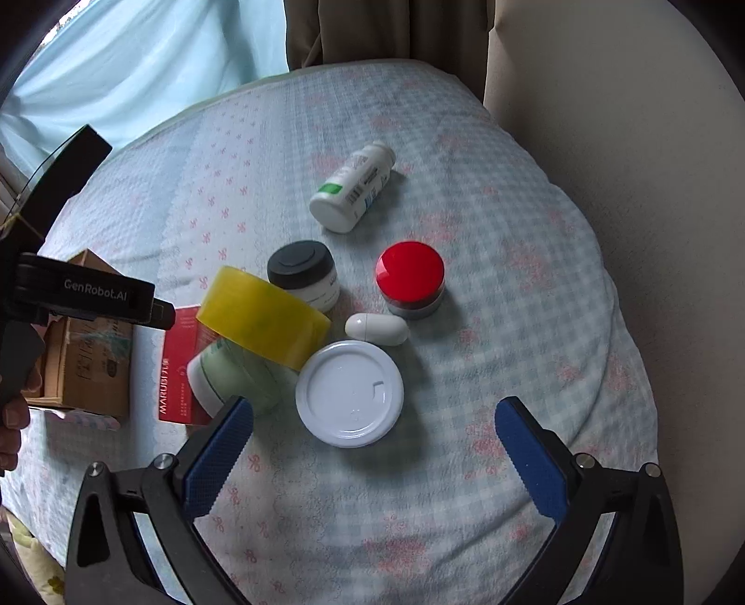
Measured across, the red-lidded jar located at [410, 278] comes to 52 millimetres.
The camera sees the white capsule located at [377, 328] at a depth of 196 millimetres.
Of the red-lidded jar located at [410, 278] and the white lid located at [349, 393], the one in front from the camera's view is the white lid.
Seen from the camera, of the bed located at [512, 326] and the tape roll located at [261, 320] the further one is the bed.
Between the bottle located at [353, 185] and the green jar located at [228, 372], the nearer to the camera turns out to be the green jar.
